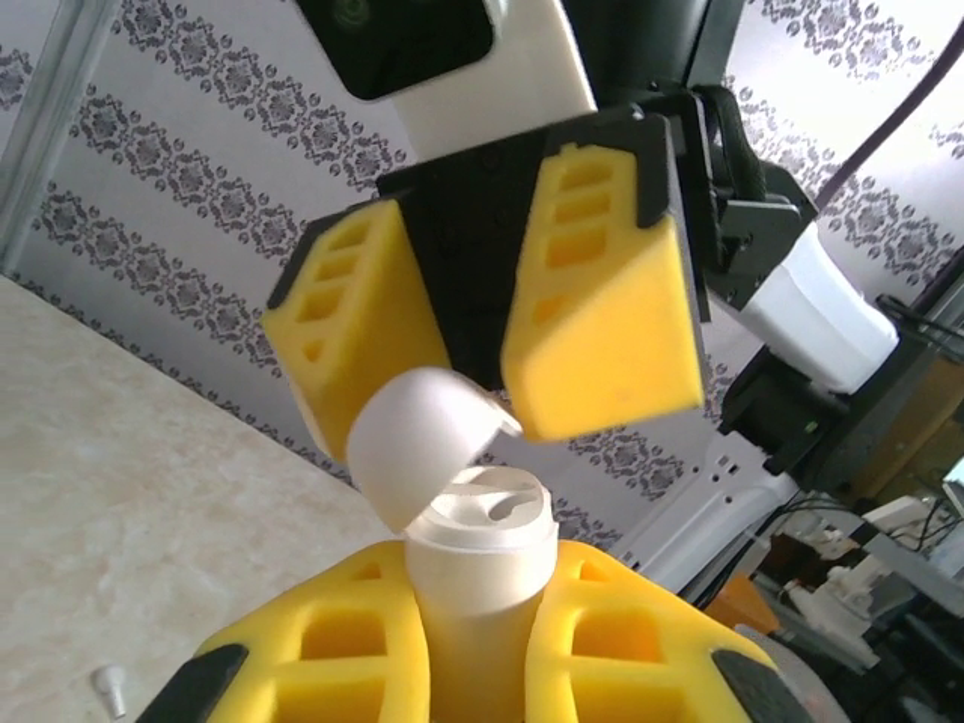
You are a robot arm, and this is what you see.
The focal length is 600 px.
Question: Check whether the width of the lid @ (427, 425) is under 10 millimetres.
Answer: no

